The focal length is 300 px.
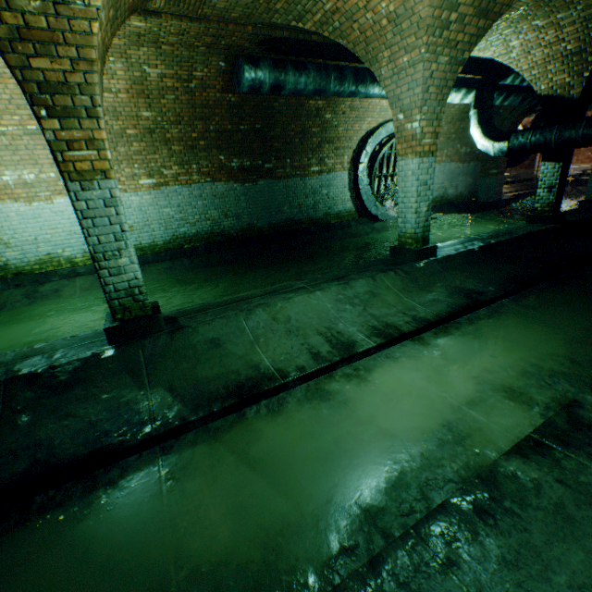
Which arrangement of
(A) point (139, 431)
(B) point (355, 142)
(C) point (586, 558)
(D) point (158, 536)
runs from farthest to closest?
1. (B) point (355, 142)
2. (A) point (139, 431)
3. (D) point (158, 536)
4. (C) point (586, 558)

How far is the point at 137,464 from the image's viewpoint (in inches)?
96.2

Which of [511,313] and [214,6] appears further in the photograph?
[214,6]

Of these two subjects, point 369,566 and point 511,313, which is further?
point 511,313

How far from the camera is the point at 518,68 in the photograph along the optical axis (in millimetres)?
7047

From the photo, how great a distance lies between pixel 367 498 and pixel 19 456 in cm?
281

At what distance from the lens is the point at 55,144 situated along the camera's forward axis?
284cm

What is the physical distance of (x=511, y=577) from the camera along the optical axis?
143 centimetres

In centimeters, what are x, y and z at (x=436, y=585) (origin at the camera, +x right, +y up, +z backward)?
(68, -141, -144)

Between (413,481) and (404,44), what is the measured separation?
555cm

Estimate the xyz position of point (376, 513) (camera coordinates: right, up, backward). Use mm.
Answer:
(521, -1403, -1906)

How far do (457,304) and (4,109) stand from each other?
8.99m

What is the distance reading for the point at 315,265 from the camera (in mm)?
8008

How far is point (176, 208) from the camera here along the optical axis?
801cm

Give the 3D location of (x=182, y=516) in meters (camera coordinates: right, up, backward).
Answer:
(-0.77, -1.50, -2.01)

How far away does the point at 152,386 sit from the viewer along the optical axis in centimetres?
313

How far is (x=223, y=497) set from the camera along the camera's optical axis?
2109 mm

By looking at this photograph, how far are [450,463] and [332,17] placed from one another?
619 cm

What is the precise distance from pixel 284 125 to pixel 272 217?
261 centimetres

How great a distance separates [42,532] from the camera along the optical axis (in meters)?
2.00

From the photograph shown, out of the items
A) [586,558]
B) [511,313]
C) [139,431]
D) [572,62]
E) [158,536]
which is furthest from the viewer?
[572,62]

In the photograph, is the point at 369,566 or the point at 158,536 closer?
the point at 369,566

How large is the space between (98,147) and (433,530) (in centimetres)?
418
